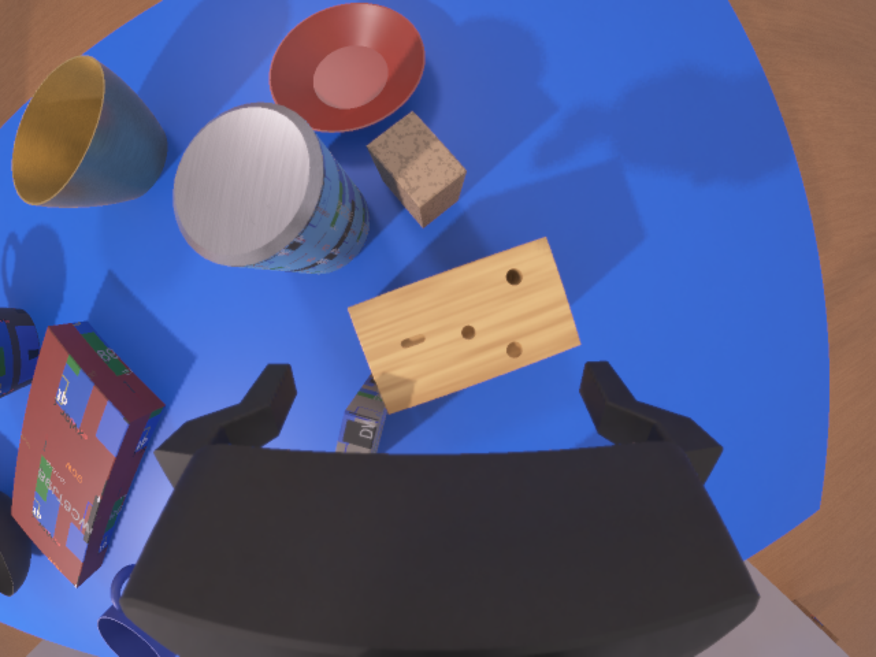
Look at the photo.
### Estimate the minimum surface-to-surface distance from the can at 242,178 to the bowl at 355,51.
0.8 inches.

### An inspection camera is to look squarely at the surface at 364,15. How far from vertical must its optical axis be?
41 degrees.

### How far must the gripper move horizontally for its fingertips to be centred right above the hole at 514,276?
2.0 inches.

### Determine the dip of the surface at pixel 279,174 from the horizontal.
0 degrees.

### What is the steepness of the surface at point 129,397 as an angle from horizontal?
90 degrees.

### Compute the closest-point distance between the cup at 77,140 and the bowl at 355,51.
3.5 inches.

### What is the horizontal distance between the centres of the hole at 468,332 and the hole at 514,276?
1.3 inches.

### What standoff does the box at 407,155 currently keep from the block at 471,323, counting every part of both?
1.3 inches.

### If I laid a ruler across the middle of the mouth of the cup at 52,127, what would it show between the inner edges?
3.8 inches.

